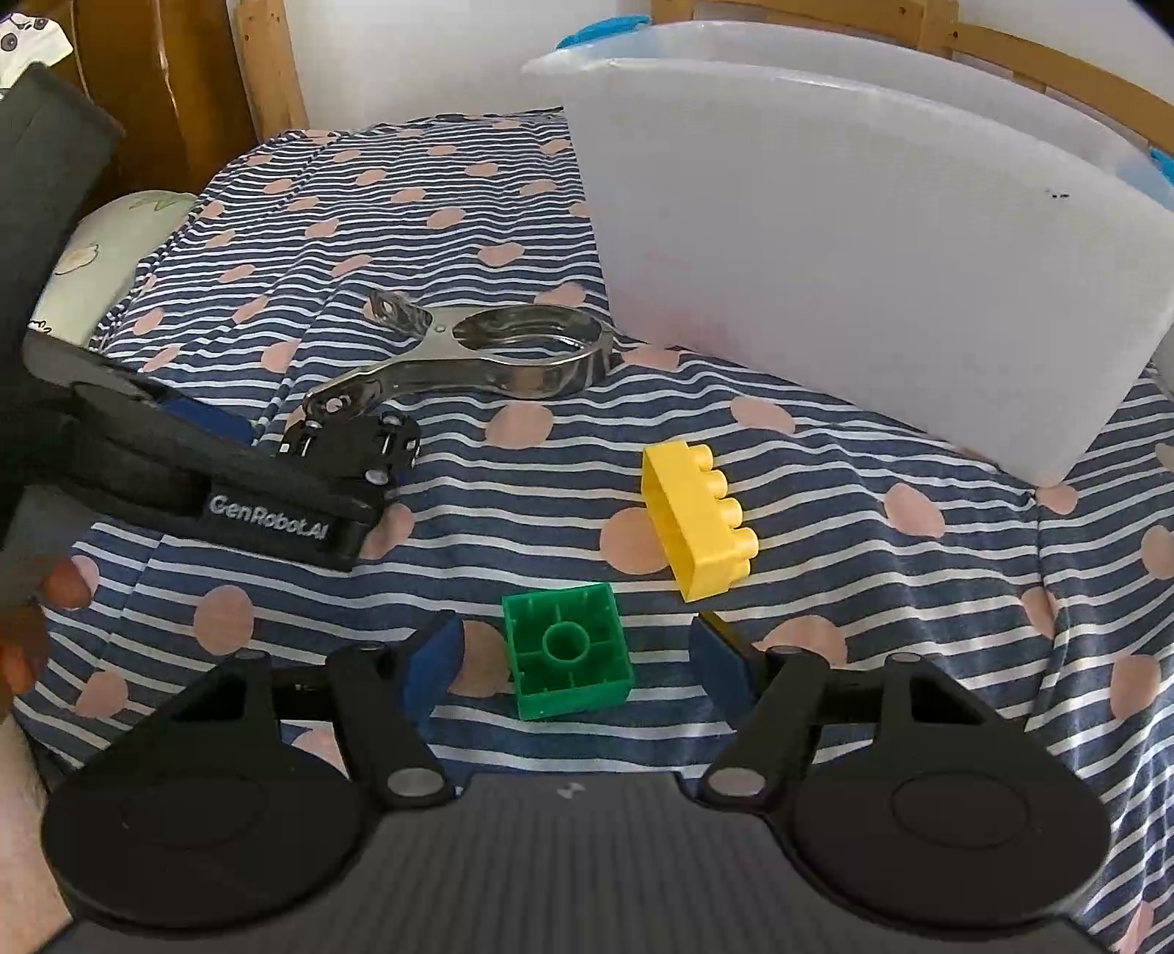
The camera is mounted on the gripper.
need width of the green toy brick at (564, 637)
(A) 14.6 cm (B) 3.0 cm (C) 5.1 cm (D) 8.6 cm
B

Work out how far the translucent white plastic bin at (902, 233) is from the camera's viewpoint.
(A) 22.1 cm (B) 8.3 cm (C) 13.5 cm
C

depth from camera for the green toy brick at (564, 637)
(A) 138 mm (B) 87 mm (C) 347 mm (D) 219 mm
A

